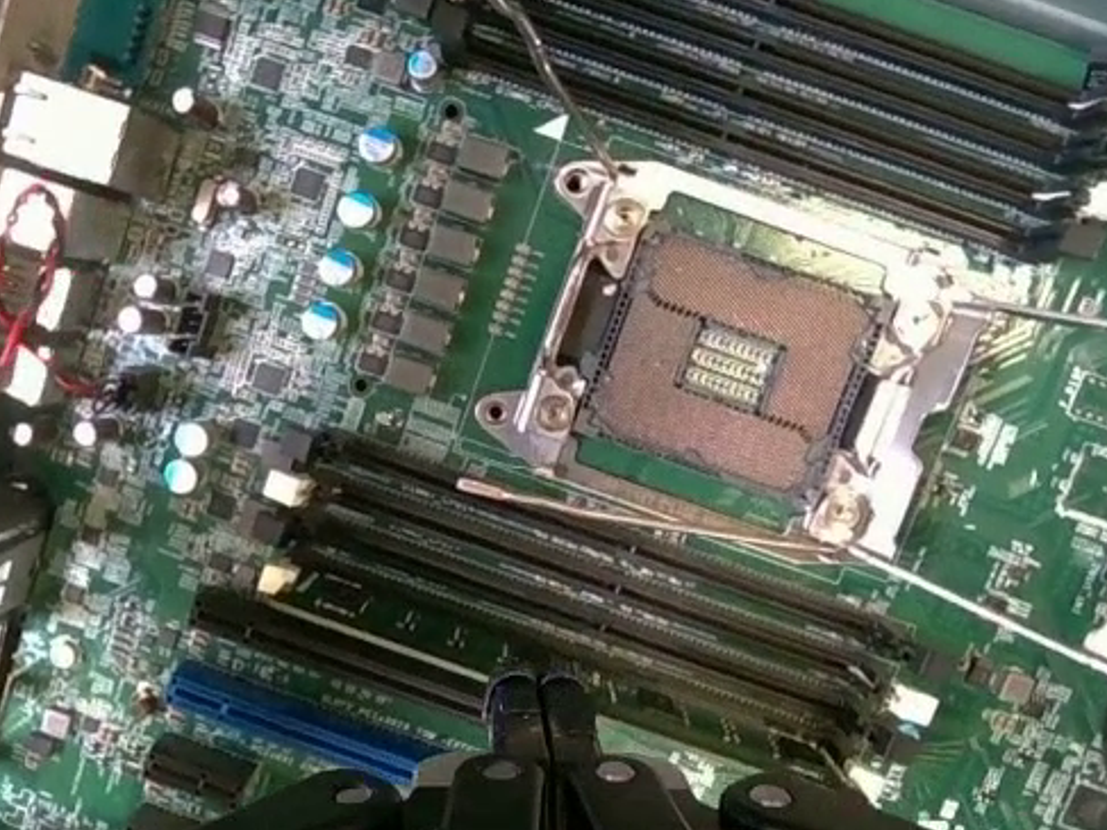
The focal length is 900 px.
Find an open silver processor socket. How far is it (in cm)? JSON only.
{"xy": [728, 364], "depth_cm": 20.6}
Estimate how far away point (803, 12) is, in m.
0.195
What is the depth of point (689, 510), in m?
0.210
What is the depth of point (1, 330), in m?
0.200
